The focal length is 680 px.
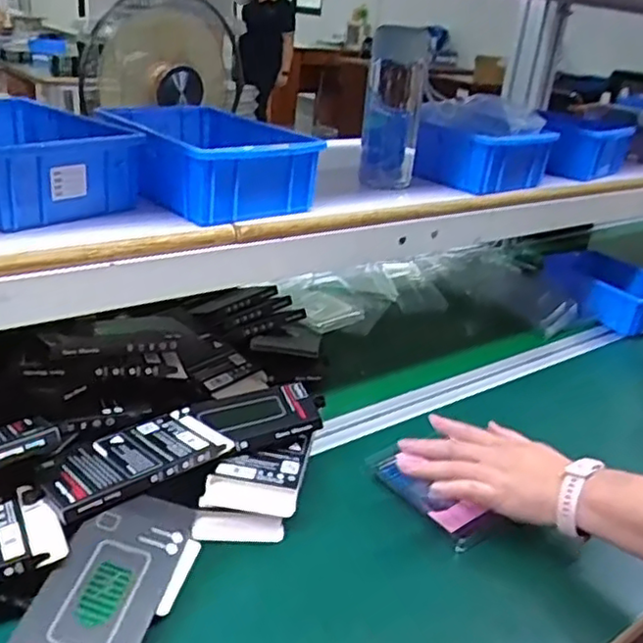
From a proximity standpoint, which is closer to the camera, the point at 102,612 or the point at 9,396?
the point at 102,612

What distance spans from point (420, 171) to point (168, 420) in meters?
0.418

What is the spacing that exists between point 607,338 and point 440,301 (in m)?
0.252

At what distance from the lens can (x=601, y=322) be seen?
3.450 ft

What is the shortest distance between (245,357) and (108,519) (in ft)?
0.934

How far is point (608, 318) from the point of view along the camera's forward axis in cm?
104.0

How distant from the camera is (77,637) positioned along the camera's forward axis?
43.7cm

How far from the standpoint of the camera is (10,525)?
0.476 meters

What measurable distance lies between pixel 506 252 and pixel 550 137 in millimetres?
554

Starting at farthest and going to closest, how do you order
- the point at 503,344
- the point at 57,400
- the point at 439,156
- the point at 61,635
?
the point at 503,344, the point at 439,156, the point at 57,400, the point at 61,635

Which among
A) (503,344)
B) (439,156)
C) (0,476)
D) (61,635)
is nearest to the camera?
(61,635)

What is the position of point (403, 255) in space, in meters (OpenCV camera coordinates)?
(0.134, -0.109, 1.118)

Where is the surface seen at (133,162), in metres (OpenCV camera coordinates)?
(-0.155, -0.132, 0.563)

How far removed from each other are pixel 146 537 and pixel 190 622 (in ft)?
0.223

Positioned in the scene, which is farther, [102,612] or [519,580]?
[519,580]

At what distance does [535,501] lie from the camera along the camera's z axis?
0.570m

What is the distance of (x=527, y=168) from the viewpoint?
0.798 meters

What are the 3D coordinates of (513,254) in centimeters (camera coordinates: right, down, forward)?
(36.9, -12.9, 130.9)

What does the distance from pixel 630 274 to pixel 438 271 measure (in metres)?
0.295

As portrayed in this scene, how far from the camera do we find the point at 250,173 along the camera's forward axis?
22.06 inches

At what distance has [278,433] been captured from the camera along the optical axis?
602 mm

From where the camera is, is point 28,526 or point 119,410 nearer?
point 28,526

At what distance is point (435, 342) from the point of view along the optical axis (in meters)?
1.028
